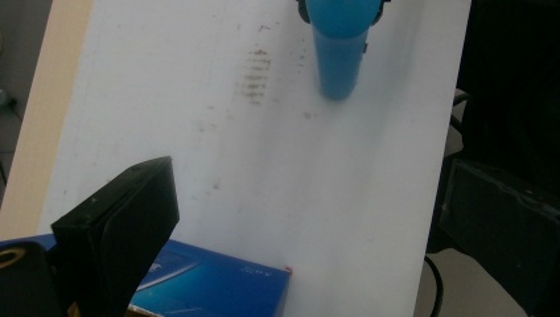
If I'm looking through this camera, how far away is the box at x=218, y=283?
About 27.4 cm.
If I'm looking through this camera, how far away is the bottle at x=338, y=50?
About 22.6 cm.
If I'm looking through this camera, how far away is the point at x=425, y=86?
About 33.4 cm.
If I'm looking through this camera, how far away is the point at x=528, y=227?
About 6.3 cm.
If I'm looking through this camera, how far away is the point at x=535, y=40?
About 41.8 cm.
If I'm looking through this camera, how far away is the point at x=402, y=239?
About 32.6 cm.
